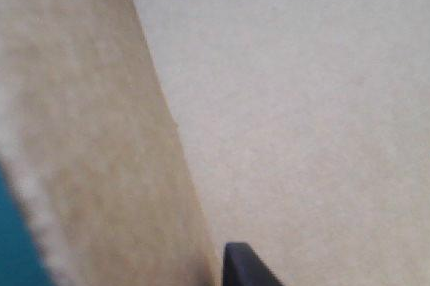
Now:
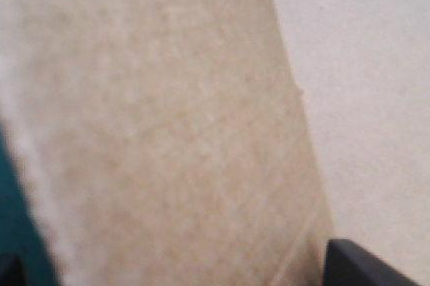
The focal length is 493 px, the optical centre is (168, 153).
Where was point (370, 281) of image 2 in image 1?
on the gripper
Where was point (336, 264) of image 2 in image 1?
on the gripper
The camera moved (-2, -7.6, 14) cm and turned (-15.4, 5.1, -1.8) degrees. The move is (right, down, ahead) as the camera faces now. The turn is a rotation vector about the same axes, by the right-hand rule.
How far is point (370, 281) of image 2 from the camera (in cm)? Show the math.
In image 1: it moves with the camera, so can't triangulate
Depth ≈ 9.5 cm
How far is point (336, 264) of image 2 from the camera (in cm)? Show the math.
In image 1: it moves with the camera, so can't triangulate
Depth ≈ 11.1 cm
